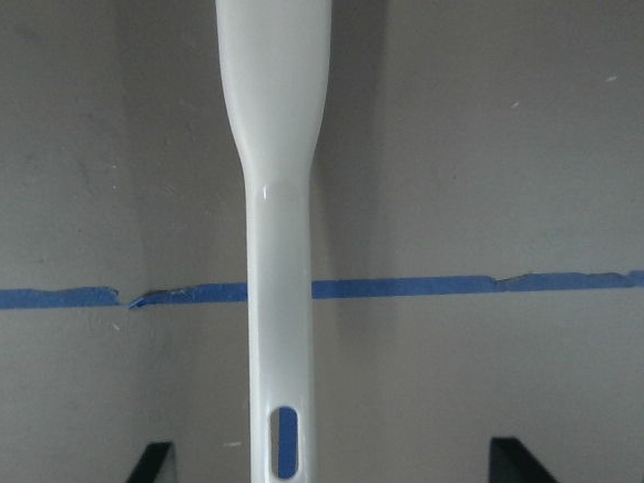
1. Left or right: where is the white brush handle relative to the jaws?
Left.
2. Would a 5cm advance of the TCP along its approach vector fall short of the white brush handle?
No.
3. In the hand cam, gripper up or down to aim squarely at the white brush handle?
Up.
